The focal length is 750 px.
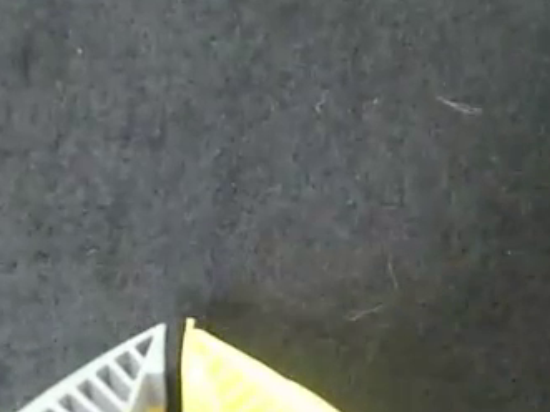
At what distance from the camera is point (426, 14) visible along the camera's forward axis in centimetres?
14.5

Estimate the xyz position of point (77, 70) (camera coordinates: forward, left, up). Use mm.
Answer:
(140, 37, 25)

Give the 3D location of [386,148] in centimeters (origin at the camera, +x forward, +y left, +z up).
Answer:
(14.2, -2.0, 1.1)

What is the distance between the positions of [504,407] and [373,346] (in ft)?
0.08

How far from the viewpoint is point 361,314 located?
0.456 feet

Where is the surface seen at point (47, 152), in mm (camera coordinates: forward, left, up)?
(138, 42, 10)

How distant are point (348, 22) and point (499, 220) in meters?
0.05

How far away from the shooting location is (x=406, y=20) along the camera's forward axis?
145 millimetres

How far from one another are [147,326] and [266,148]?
40 mm

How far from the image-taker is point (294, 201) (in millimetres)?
140

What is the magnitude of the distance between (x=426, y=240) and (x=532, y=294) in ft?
0.07

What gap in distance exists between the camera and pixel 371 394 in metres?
0.14

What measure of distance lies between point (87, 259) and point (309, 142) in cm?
4.7

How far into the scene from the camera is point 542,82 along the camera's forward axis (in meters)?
0.14

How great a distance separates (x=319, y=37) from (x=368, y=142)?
22 millimetres

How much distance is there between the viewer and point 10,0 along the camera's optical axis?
0.459 ft

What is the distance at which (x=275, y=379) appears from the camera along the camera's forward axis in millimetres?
109

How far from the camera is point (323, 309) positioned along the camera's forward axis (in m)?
0.14
